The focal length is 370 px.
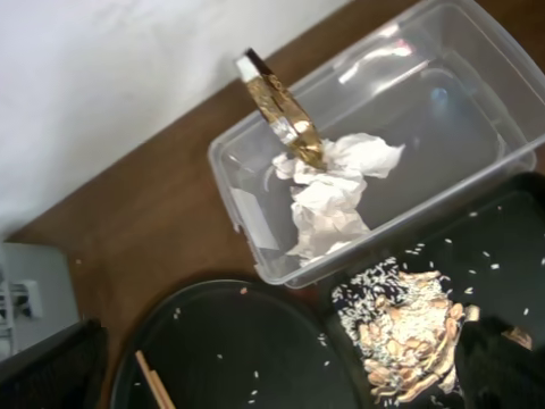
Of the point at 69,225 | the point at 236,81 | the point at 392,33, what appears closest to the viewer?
the point at 392,33

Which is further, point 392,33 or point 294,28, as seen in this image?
point 294,28

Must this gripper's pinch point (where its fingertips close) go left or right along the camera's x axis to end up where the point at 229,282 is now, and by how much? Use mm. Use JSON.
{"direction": "left", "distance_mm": 58}

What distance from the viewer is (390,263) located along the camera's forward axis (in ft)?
1.404

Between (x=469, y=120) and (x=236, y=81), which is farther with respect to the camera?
(x=236, y=81)

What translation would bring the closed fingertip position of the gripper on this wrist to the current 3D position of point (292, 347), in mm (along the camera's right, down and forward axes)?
(23, 139, 354)

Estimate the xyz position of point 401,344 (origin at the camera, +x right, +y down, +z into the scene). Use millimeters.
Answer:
(142, 154, 401)

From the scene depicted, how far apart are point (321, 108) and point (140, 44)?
0.782 feet

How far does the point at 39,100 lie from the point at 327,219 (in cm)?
39.0

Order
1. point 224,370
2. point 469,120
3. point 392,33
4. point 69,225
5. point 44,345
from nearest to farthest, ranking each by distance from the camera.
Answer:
point 44,345, point 392,33, point 469,120, point 224,370, point 69,225

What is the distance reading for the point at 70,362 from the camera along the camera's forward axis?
0.080 m

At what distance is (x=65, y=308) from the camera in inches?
22.70

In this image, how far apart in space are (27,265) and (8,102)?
0.249m

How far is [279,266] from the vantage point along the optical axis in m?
0.409

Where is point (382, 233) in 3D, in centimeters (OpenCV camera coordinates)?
(10.7, 2.8, 35.7)

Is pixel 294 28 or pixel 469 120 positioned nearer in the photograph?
pixel 469 120

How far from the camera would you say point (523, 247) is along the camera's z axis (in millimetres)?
381

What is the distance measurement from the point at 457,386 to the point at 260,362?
8.77 inches

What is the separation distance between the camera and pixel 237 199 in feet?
1.393

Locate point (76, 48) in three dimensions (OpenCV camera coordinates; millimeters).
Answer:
(-224, -179, 423)

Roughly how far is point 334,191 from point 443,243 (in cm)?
13.6

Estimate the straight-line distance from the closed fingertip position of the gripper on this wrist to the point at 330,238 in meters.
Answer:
0.345

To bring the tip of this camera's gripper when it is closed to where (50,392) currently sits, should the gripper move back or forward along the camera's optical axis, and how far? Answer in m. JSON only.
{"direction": "back", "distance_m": 0.020}

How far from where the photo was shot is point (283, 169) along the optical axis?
0.489 meters

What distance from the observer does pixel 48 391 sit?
0.073 meters

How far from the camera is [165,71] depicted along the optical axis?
1.656ft

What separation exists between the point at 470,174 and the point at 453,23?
0.547 feet
